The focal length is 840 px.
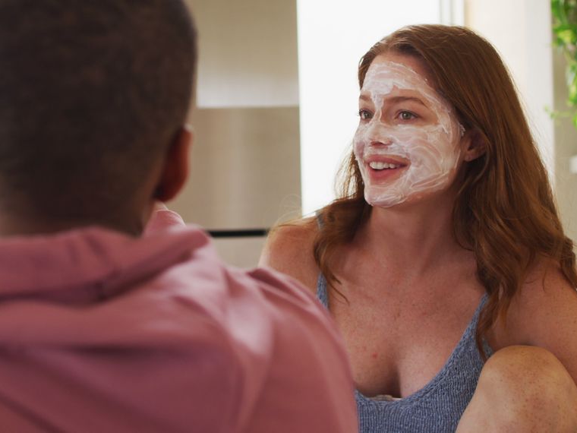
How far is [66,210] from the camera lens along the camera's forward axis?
455 mm

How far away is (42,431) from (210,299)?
11 centimetres

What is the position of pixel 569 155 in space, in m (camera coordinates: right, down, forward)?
(0.70, -0.15, 2.11)

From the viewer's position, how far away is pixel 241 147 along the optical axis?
227 centimetres

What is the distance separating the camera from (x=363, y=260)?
1410mm

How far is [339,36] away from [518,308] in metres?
1.50

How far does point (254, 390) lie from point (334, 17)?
226 cm

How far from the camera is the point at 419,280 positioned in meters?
1.37

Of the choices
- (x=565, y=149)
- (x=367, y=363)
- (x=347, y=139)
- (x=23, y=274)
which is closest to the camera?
(x=23, y=274)

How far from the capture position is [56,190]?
0.45 metres

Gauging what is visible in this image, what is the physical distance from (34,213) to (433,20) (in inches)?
96.2

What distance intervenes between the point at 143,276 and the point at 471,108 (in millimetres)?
956

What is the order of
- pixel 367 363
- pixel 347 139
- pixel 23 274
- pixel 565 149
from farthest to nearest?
1. pixel 347 139
2. pixel 565 149
3. pixel 367 363
4. pixel 23 274

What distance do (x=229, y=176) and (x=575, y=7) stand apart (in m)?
0.97

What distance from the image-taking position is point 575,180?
2120 mm

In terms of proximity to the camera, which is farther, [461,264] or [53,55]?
[461,264]

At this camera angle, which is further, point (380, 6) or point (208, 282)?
point (380, 6)

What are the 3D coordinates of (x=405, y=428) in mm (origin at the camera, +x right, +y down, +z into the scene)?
(172, 311, 1242)

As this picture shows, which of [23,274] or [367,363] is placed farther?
[367,363]

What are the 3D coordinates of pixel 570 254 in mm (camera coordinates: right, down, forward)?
(449, 60, 1342)

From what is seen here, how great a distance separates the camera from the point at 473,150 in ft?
4.48

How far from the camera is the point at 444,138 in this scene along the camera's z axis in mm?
1331

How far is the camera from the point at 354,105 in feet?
8.58
